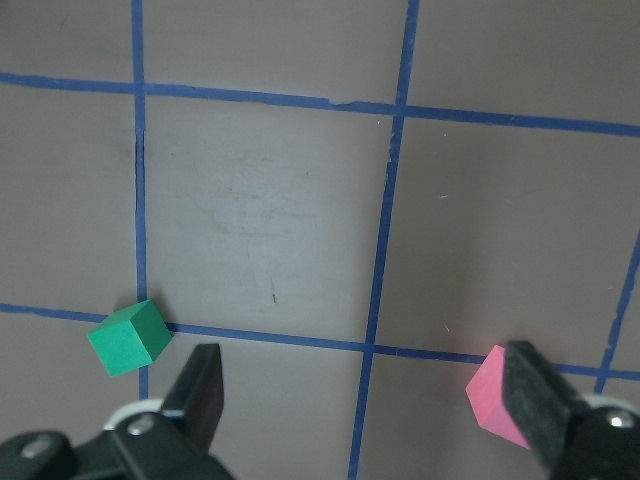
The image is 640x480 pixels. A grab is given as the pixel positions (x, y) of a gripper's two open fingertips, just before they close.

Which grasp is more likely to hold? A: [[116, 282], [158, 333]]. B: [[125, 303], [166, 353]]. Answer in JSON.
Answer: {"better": "B", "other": "finger_hits_object"}

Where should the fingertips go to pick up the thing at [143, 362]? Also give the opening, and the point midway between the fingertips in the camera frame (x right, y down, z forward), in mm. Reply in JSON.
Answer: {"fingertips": [[118, 298], [149, 368]], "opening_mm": 80, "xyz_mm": [-195, 96, 470]}

